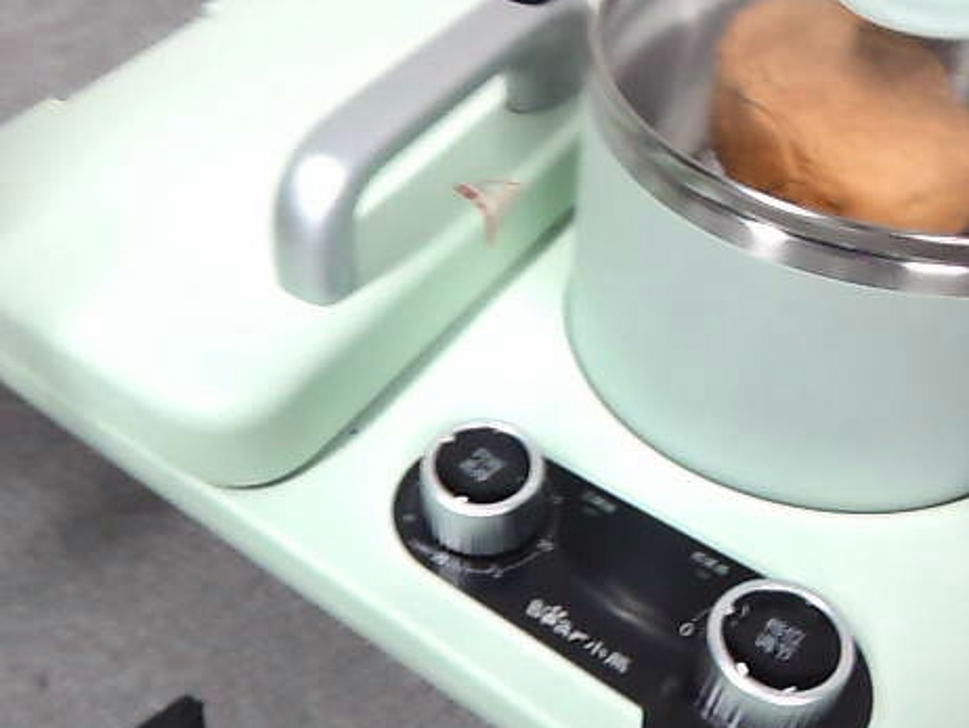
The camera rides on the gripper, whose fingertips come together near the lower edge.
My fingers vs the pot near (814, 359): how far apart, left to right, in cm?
9.1 cm to the right
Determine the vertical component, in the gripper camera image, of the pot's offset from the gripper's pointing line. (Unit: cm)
2.2 cm up
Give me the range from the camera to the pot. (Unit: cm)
22.1 cm
